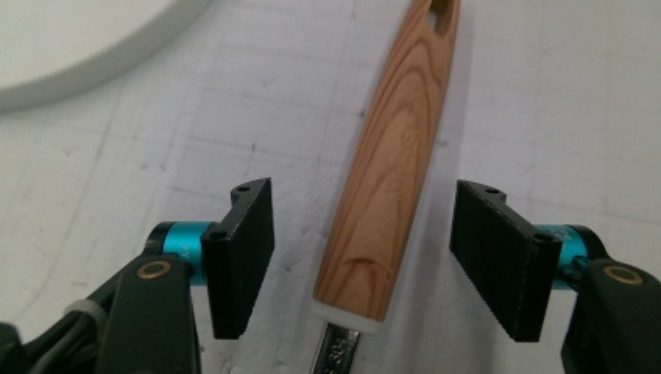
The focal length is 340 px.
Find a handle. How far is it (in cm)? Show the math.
Position in the image: (390, 179)
Edges: (355, 150), (426, 170)
Apparent size = sqrt((426 - 355)**2 + (170 - 150)**2) = 74 px
True size ~ 2.2 cm
Depth = focal length * true size / apparent size = 340 * 2.2 / 74 = 10.1 cm
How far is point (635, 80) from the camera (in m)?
0.120
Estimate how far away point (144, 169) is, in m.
0.121
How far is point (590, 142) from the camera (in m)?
0.115
